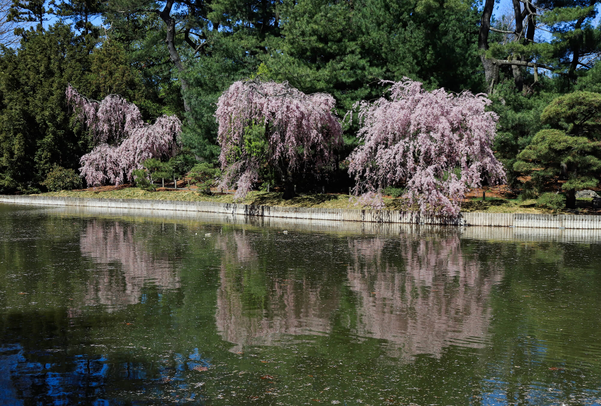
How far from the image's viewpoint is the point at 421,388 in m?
6.80

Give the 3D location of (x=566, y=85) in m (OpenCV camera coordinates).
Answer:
(13.50, -5.96, 26.84)

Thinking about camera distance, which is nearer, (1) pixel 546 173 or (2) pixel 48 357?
(2) pixel 48 357

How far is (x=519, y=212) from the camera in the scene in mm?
23297

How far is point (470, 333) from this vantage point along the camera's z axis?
351 inches

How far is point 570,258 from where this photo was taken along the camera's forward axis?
1573cm

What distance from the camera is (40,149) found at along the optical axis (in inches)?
1612

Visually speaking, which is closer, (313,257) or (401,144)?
(313,257)

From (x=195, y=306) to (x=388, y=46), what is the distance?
22.1 metres

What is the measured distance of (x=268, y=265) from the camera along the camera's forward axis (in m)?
14.8

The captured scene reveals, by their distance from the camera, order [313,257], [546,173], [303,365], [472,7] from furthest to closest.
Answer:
[472,7]
[546,173]
[313,257]
[303,365]

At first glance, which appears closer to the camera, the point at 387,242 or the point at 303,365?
the point at 303,365

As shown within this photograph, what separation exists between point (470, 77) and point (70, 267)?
24.3m

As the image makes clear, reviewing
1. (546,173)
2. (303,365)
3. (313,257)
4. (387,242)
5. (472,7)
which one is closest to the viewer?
(303,365)

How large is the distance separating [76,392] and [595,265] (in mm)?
13540

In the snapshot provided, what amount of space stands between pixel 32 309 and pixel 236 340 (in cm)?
461

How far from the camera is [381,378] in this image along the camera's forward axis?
23.2 feet

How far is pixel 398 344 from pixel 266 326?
236 centimetres

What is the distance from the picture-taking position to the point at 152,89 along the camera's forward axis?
45.5m

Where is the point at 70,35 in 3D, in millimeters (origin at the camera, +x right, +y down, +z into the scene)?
(-19016, -13837, 43750)

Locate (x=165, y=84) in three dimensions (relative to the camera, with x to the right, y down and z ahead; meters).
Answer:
(-12.38, -10.90, 48.59)

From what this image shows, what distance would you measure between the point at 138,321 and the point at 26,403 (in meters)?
3.18

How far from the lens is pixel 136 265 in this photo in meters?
14.8
